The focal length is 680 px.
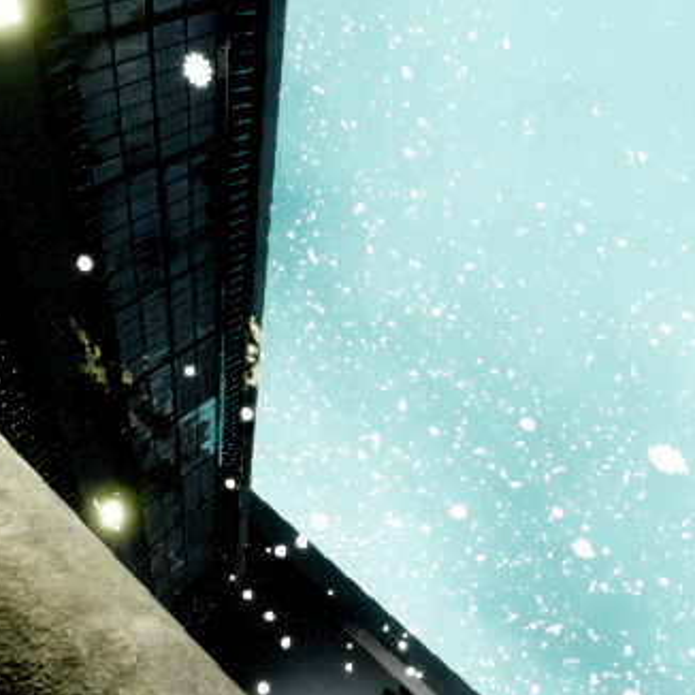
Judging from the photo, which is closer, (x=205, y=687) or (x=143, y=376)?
(x=205, y=687)

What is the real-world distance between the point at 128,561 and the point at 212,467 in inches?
70.8

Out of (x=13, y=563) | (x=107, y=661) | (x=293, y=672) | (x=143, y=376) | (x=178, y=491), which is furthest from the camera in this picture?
(x=293, y=672)

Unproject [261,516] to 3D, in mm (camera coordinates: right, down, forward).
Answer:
(-2410, 4676, 18629)

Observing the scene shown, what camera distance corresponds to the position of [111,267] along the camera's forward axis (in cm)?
642

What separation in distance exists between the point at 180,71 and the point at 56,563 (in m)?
4.55

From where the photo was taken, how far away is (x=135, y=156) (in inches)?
232

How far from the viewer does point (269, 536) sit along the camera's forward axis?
18.3 meters

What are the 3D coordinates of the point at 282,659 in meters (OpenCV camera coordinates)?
(-1.68, 7.93, 17.14)

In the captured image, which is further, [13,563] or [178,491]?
[178,491]

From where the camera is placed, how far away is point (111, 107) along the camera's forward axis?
5412 millimetres

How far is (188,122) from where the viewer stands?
20.1 feet

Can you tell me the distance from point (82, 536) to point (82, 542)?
2.2 inches

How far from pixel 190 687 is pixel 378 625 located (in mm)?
16008

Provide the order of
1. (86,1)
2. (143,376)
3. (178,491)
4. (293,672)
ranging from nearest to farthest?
(86,1)
(143,376)
(178,491)
(293,672)

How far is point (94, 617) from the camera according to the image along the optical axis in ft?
7.56

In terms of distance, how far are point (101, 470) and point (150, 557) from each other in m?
3.01

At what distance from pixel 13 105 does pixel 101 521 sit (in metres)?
5.48

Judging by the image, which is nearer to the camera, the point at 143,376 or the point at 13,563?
the point at 13,563

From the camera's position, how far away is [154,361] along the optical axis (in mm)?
7809

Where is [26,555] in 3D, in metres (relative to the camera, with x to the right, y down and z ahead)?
(-1.14, 0.74, 2.39)

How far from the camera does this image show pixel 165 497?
32.7 ft

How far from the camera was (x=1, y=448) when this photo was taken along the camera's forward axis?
9.42ft
